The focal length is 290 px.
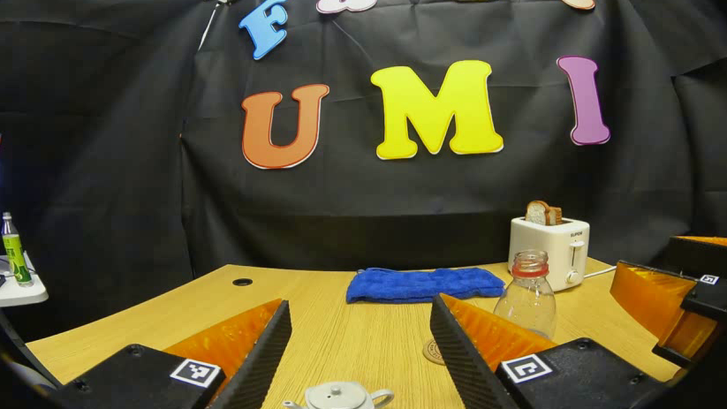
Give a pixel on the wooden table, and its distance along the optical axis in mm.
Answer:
[366, 339], 415 mm

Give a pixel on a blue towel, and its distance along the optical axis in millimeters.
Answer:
(424, 284), 598 millimeters

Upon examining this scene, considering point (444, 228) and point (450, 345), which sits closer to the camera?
point (450, 345)

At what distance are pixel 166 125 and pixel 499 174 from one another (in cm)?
108.8

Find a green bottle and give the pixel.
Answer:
(13, 250)

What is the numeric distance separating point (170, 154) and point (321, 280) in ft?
2.371

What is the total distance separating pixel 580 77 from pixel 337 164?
776 mm

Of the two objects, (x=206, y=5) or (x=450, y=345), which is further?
(x=206, y=5)

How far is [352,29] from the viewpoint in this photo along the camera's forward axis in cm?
75.4

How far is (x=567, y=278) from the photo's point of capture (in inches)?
17.54

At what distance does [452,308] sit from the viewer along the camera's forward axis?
0.133m

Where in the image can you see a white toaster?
(549,249)

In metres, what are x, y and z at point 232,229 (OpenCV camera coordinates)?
(-0.433, 0.098, 0.866)

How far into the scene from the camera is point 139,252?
701 millimetres

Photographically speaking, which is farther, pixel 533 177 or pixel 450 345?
pixel 533 177

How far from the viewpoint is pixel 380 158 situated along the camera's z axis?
0.744 m

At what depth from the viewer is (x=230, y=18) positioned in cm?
85.4

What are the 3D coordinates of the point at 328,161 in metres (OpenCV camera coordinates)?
(-0.099, -0.137, 0.776)

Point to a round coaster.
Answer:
(433, 352)

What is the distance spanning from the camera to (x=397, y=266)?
29.71 inches

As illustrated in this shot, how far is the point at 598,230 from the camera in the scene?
626 millimetres

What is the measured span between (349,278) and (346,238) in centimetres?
12.7

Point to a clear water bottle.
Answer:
[530,295]
